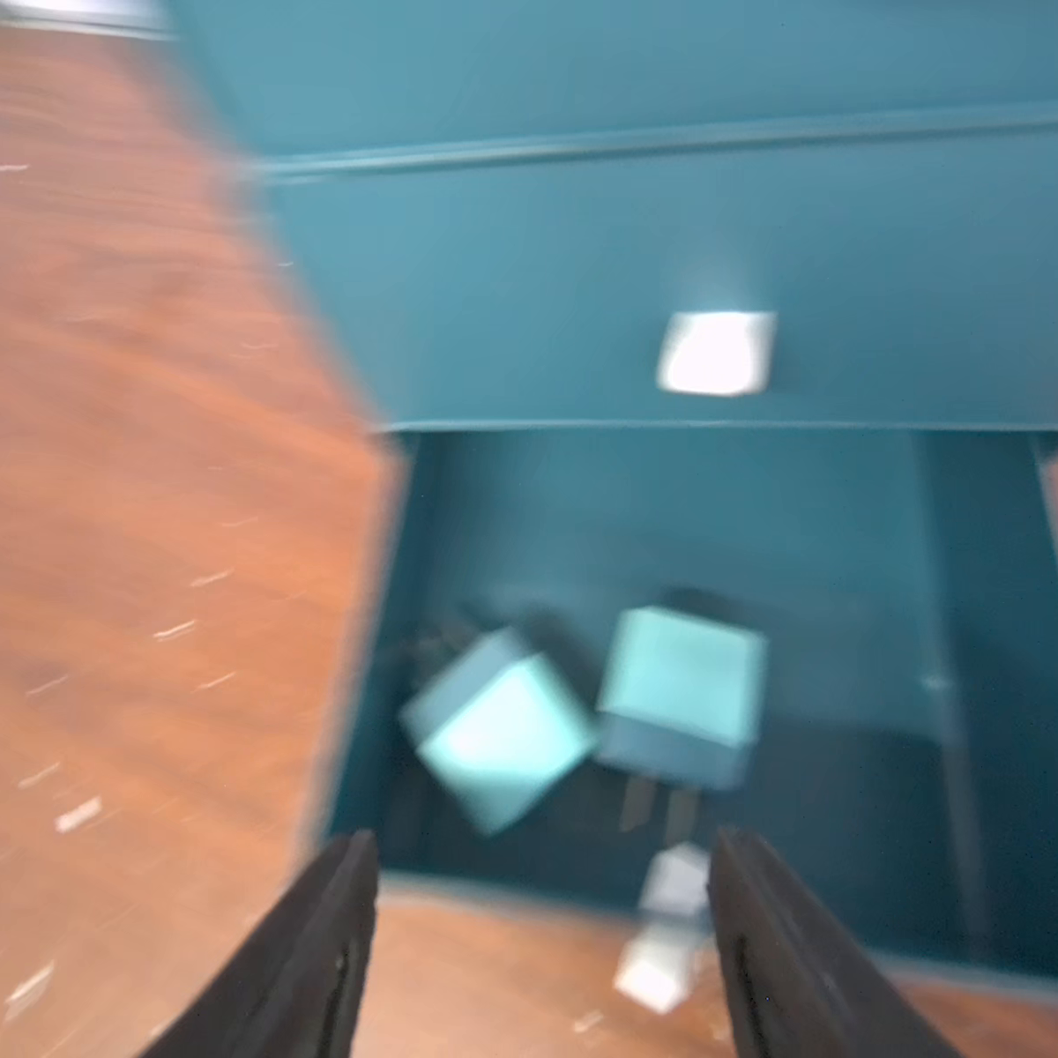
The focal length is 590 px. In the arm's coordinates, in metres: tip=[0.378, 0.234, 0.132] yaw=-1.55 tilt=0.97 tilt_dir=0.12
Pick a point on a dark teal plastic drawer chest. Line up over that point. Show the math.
Dark teal plastic drawer chest: pixel (998, 192)
Going straight down, the gripper lands at: (557, 877)
Error right in the image ≈ 0.087 m
Error up in the image ≈ 0.094 m
Image right, in the arm's axes = (cos(yaw), sin(yaw)) = (cos(-1.55), sin(-1.55)) = (0.021, -1.000)
Image up, in the arm's axes = (-sin(yaw), cos(yaw)) = (1.000, 0.021)
Move = error right * image right + error up * image up = 0.087 * (0.021, -1.000) + 0.094 * (1.000, 0.021) = (0.096, -0.085) m
Target = tip + move = (0.378, 0.234) + (0.096, -0.085) = (0.474, 0.149) m
Distance to move = sqrt(0.096^2 + (-0.085)^2) = 0.128 m
Lined up to begin with (within 0.02 m)? 0.128 >= 0.02, so no
